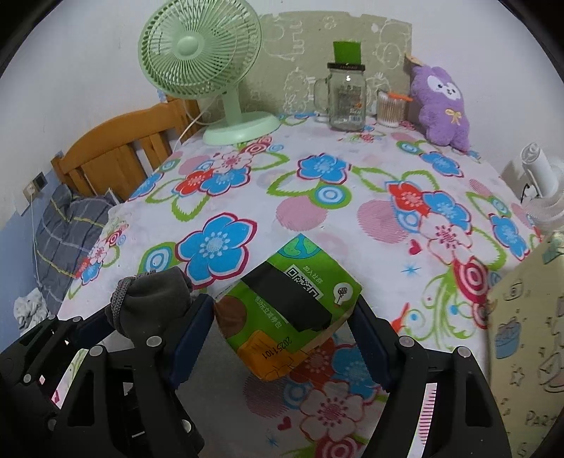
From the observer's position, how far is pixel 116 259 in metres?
0.214

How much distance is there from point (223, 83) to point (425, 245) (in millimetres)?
371

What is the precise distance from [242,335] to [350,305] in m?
0.055

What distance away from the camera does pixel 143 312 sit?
10.0 cm

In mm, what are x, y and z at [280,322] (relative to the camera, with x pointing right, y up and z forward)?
(0, -37, 95)

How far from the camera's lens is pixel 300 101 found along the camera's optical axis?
0.460 m

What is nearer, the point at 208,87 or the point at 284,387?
the point at 284,387

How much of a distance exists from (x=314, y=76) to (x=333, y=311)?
527mm

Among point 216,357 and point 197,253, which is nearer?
point 216,357

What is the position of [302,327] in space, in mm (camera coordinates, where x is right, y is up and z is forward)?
(10, -39, 94)

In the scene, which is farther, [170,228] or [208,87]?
[208,87]

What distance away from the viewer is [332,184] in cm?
25.5

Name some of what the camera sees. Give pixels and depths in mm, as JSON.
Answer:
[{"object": "green tissue pack", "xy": [293, 303], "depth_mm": 101}]

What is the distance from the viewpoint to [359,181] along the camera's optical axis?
25.2 cm

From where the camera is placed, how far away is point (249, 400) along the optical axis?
4.48 inches

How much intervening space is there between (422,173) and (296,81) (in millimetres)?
369

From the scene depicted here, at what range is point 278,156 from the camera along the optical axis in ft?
1.042

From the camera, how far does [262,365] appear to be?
8.8 centimetres
